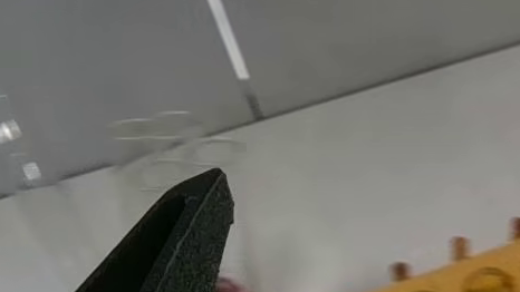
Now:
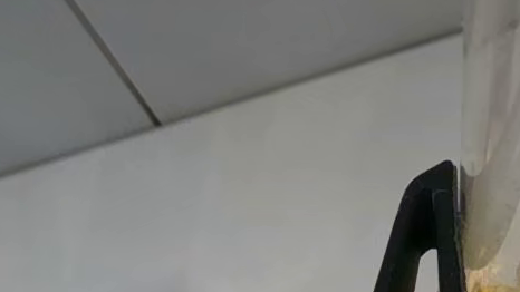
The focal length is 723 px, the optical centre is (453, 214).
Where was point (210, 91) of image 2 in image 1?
[302, 94]
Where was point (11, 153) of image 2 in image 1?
[147, 139]
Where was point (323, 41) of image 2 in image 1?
[391, 57]
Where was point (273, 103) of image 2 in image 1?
[350, 103]
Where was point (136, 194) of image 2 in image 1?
[248, 171]
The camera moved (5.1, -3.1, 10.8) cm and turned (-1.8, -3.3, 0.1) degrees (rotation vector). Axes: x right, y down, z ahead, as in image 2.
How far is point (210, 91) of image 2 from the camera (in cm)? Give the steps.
Match in image 1: (302, 94)
Lens distortion: small
With the camera's turn undone = (302, 94) rotated by (1.8, 3.3, -0.1) degrees = (344, 72)
Shift in x = 344 - 210 = 134 px
Pixels from centre = 344 - 453 = -109 px
Depth = (focal length * move right - pixels from centre * move ahead) / shift = (723 * 5.1 - (-109) * 10.8) / 134 = (3687.3 - (-1177.2)) / 134 = 4864.5 / 134 = 36.3 cm
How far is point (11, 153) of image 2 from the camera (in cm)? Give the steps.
Match in image 1: (147, 139)
Lens distortion: small
With the camera's turn undone = (147, 139) rotated by (1.8, 3.3, -0.1) degrees = (194, 118)
Shift in x = 194 - 11 = 183 px
Pixels from centre = 194 - 453 = -259 px
Depth = (focal length * move right - pixels from centre * move ahead) / shift = (723 * 5.1 - (-259) * 10.8) / 183 = (3687.3 - (-2797.2)) / 183 = 6484.5 / 183 = 35.4 cm
